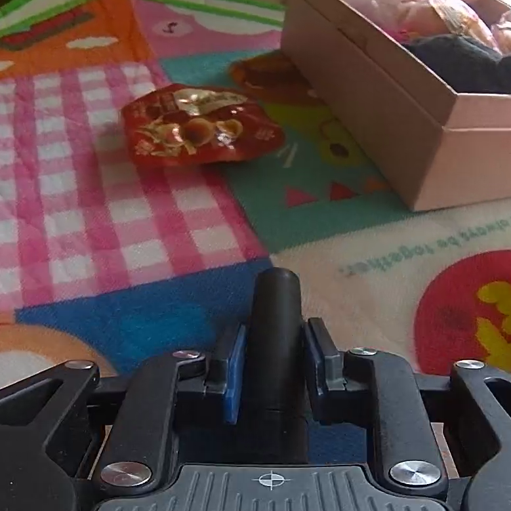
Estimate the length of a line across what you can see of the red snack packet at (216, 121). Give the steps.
Physical size: about 7.5 cm
Opposite edges: (124, 129), (268, 117)
Size in pixels = sqrt((268 - 124)^2 + (129 - 117)^2) = 144 px
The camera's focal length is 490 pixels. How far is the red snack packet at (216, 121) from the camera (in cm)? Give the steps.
Distance from the camera = focal length * physical size / size in pixels = 490 * 7.5 / 144 = 25.5 cm
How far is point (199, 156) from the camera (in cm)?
23.3
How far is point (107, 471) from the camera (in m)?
0.060
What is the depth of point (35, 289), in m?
0.176
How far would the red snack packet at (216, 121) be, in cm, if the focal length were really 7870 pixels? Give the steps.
Distance from the camera = focal length * physical size / size in pixels = 7870 * 7.5 / 144 = 409.9 cm
